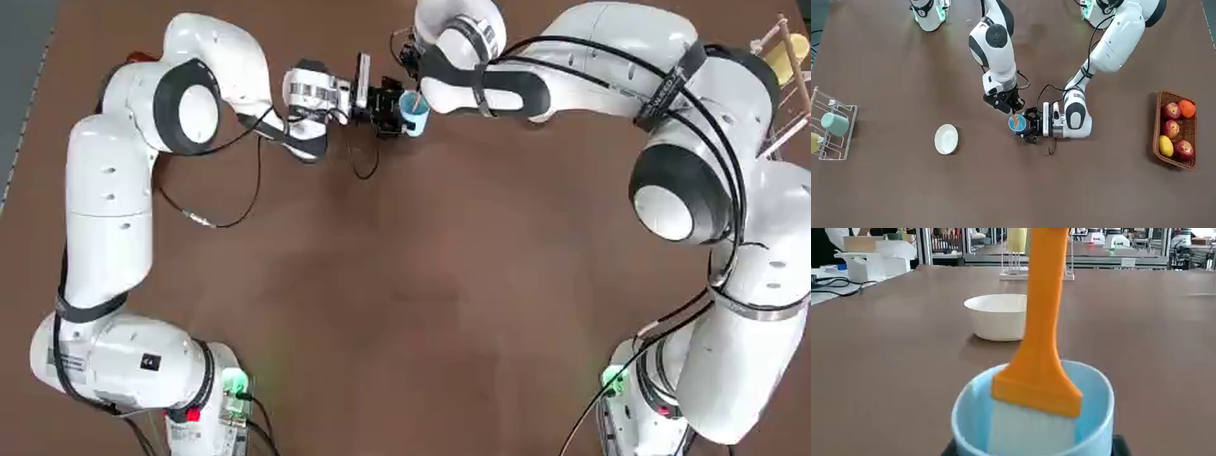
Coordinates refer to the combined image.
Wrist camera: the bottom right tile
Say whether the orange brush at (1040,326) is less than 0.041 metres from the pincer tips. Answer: No
